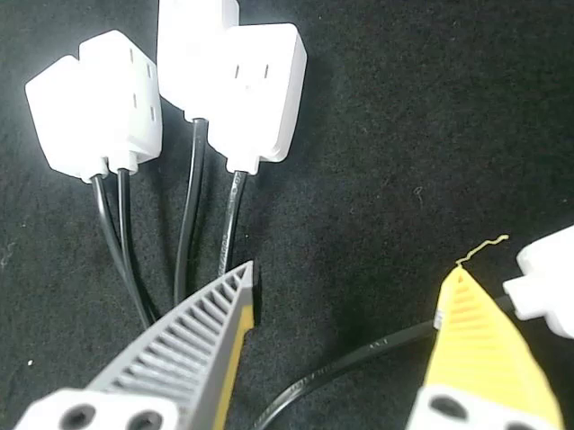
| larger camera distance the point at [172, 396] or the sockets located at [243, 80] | sockets located at [243, 80] |
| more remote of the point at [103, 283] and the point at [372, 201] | point at [103, 283] |
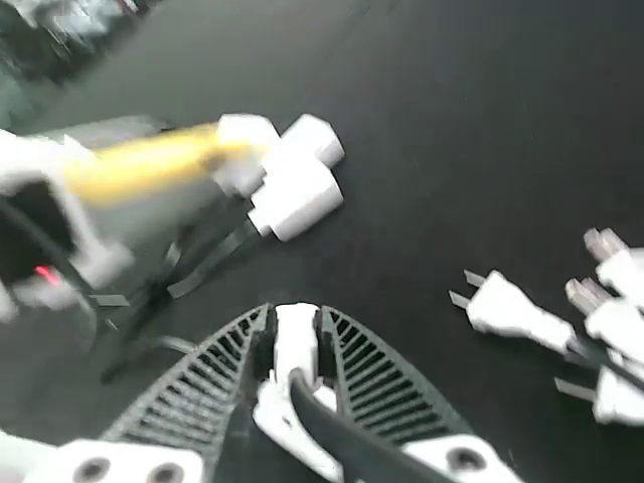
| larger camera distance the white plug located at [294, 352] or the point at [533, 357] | point at [533, 357] |
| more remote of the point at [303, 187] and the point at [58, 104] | point at [58, 104] |
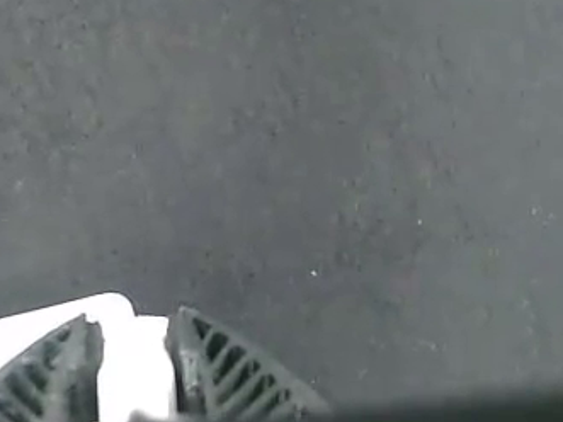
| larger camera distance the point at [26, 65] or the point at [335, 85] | point at [335, 85] |
